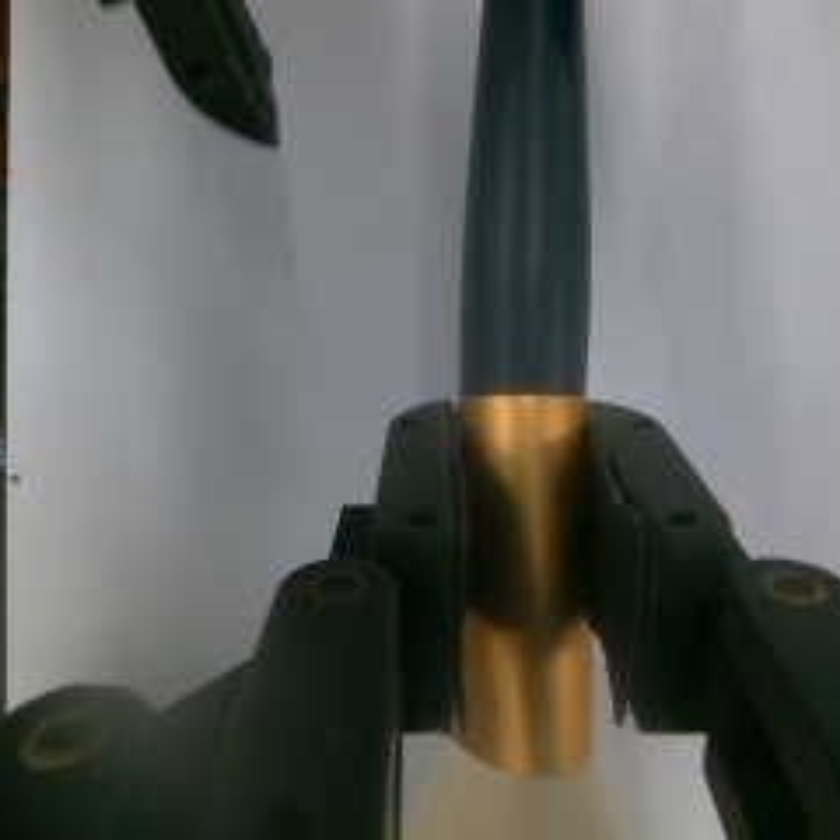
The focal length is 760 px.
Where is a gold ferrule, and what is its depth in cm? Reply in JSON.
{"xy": [526, 638], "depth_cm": 8.1}
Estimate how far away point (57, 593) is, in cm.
16.2
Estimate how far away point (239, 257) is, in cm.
16.4
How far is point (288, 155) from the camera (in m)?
0.165
